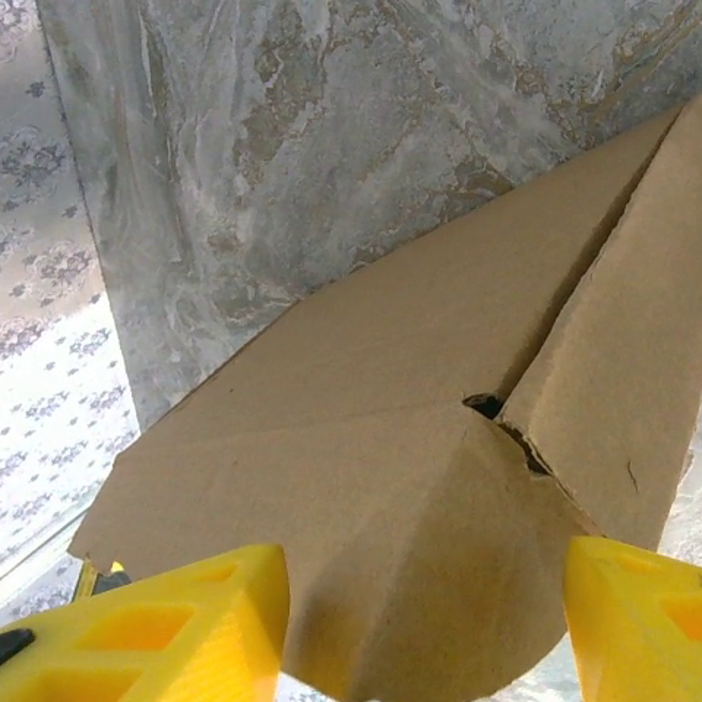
Up or down relative to the camera picture to get the arm pointing at the paper box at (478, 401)? Answer in a sentence. In my own camera frame, to point at the paper box I have to go up.
Is the paper box left or right of the robot hand? Answer in a sentence. The lateral correction needed for the paper box is to the right.
Please report the distance between the lens and the paper box. Answer in a sentence. From where the picture was taken, the paper box is about 11.4 cm away.
